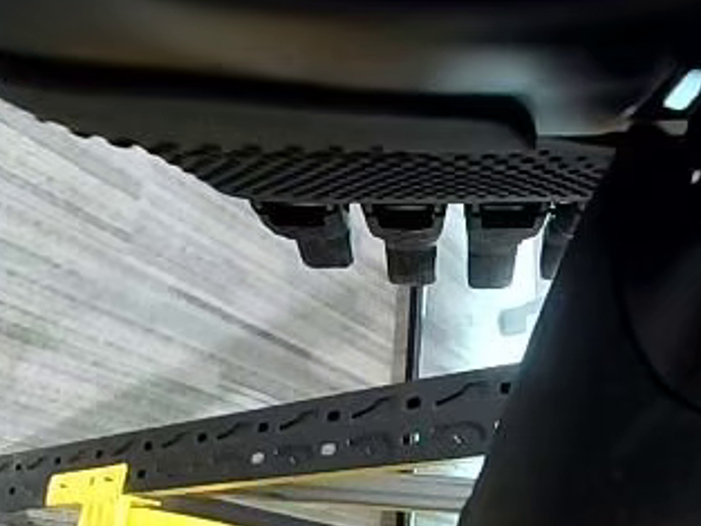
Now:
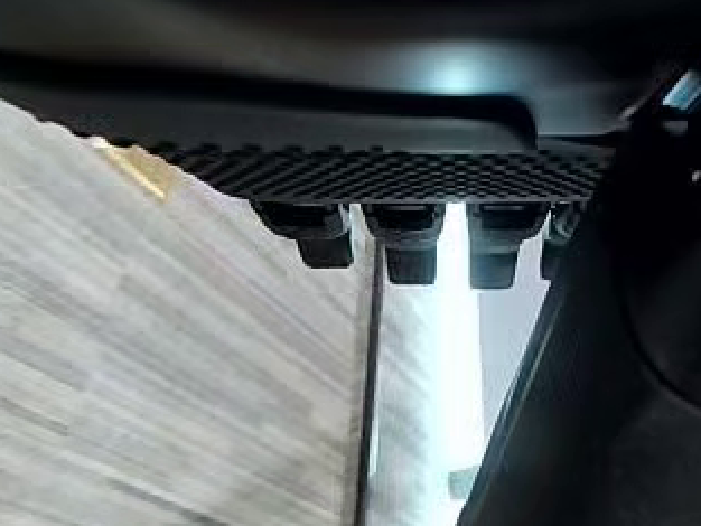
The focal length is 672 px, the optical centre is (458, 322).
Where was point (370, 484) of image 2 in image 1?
[421, 314]
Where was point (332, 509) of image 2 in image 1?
[386, 336]
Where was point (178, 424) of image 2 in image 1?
[233, 242]
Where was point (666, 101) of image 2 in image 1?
on the gripper
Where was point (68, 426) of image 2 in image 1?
[130, 236]
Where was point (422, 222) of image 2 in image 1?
on the gripper
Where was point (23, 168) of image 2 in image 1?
out of view
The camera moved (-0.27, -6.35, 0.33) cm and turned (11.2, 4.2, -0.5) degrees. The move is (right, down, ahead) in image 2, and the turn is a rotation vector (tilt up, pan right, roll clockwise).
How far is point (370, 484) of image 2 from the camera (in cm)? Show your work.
Match in image 1: (421, 314)
Lens distortion: small
Corrected for the turn = (421, 314) rotated by (-11.2, -4.2, 0.5) degrees = (370, 447)
Parallax in y = 447 - 484 = -37 px
Pixels from centre = 447 - 322 = 125 px
Depth = (focal length × move down - pixels from centre × move ahead) / parallax = (672 × (-6.35) - 125 × 0.33) / (-37) = (-4267.2 - 41.25) / (-37) = -4308.45 / (-37) = 116.4 cm
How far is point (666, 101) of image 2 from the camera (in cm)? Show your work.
Match in image 1: it moves with the camera, so can't triangulate
Depth by eye ≈ 5.9 cm
